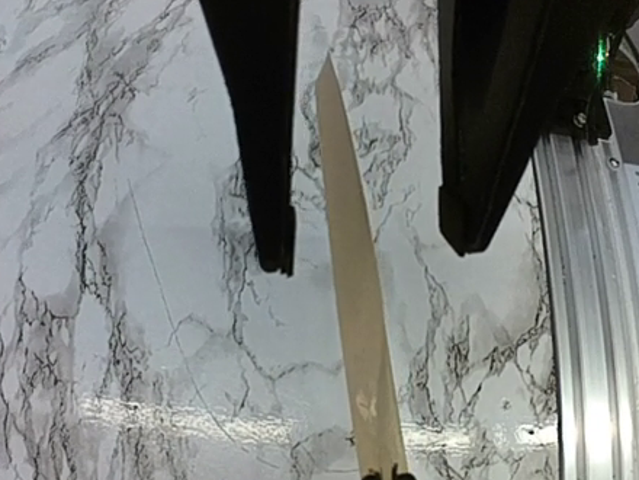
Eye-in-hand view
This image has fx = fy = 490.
1. Which of the surface at (532,290) and the surface at (5,35) is at the greater distance from the camera?
the surface at (5,35)
2. Which of the surface at (408,172) and the surface at (545,41) is at the greater distance from the camera?
the surface at (408,172)
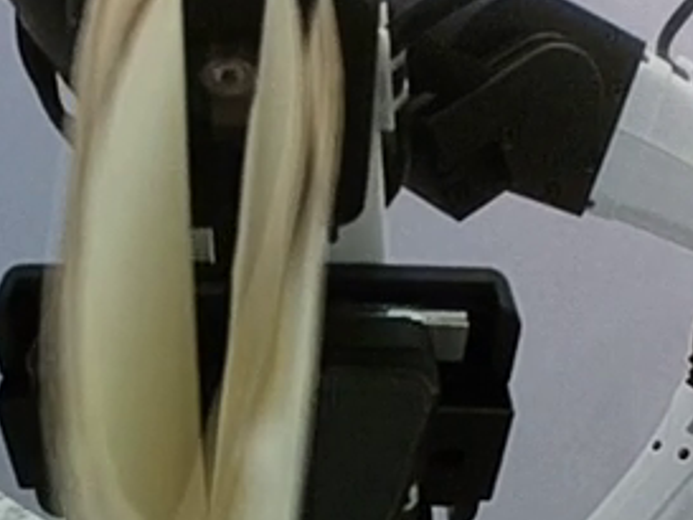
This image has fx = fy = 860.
3. Which of the surface at (206,3) and the surface at (21,318) is at the greater distance from the camera?
the surface at (21,318)
4. Which of the surface at (387,303) and the surface at (651,26) is at the greater distance from the camera?
the surface at (651,26)
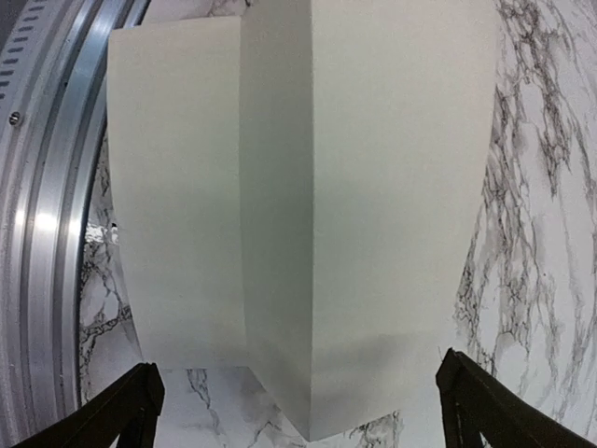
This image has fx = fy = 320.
5. Which of the surface at (319,123) and the surface at (138,254) is at the greater distance from the camera?
the surface at (138,254)
6. Which of the surface at (420,296) and the surface at (109,21) is at the greater distance from the camera?
the surface at (109,21)
